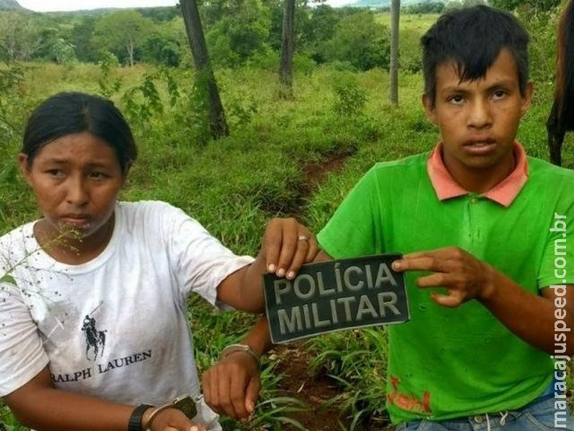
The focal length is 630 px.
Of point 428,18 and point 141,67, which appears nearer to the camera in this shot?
point 141,67

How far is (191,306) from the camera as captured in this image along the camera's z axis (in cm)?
312

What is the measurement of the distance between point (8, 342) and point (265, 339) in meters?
0.58

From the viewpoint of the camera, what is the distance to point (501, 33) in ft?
4.71

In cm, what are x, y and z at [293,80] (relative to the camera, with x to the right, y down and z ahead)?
(15, -294, 1376)

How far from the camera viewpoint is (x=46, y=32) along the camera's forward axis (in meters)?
9.97

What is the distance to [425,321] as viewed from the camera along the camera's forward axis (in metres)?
1.54

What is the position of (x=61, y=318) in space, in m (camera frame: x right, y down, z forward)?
(-0.54, 0.24, 1.50)

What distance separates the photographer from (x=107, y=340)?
1.53m

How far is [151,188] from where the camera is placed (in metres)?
5.20

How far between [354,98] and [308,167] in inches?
122

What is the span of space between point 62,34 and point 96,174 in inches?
1028

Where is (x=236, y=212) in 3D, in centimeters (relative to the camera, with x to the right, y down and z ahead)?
(-35, -2, 439)

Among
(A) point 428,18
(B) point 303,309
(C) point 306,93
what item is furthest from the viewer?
(A) point 428,18

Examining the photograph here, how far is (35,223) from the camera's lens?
1.59 meters

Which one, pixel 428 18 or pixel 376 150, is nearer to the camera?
pixel 376 150

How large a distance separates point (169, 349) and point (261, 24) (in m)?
19.5

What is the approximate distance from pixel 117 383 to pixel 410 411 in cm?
73

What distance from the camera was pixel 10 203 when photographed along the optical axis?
389cm

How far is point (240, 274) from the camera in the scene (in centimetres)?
144

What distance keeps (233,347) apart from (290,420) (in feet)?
3.42

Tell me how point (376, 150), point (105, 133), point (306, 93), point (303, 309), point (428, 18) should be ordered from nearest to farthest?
point (303, 309) → point (105, 133) → point (376, 150) → point (306, 93) → point (428, 18)

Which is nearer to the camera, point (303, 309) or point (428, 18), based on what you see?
point (303, 309)
